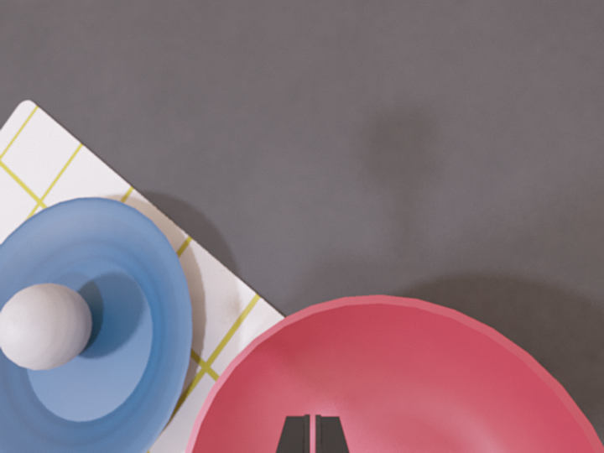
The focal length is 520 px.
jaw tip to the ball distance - 174 millimeters
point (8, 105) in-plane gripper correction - left by 205 millimeters, up by 80 millimeters
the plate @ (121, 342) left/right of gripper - left
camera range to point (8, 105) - 352 millimeters
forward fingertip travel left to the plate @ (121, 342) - 143 millimeters
